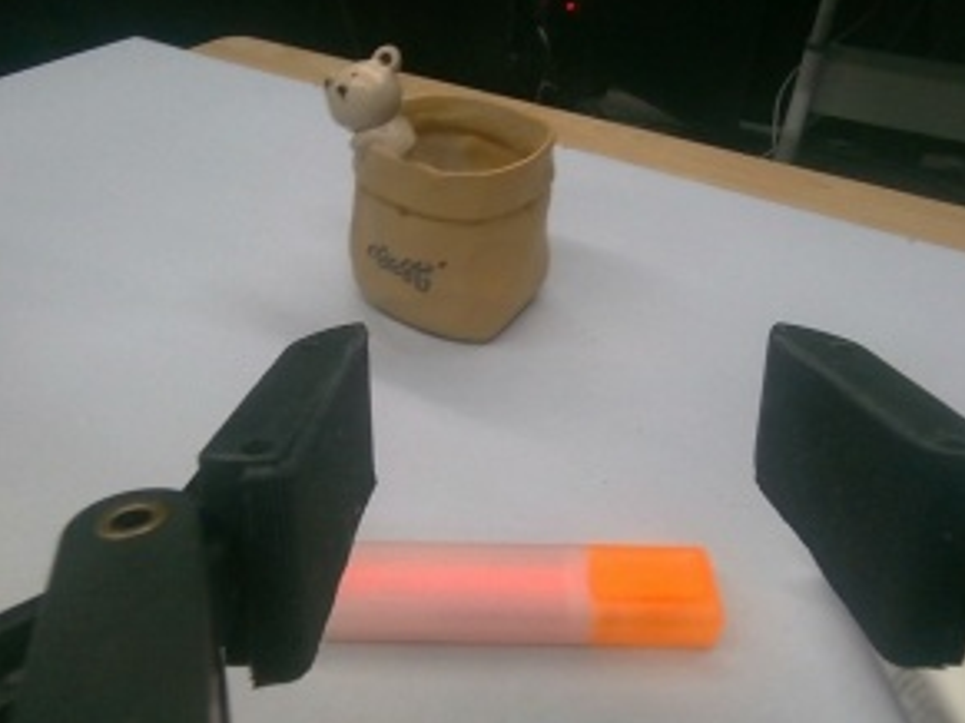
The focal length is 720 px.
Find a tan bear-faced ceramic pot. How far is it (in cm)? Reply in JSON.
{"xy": [449, 253], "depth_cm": 26.7}
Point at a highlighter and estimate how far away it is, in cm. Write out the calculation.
Position in the image: (558, 595)
Opposite edges: (525, 641), (527, 545)
Size in the image = √((527 − 525)² + (641 − 545)²) = 96 px
Physical size ≈ 2.5 cm
Distance from the camera = focal length × physical size / size in the image = 720 × 2.5 / 96 = 18.8 cm
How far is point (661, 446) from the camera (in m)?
0.255
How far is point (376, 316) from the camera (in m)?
0.310
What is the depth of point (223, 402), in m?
0.267
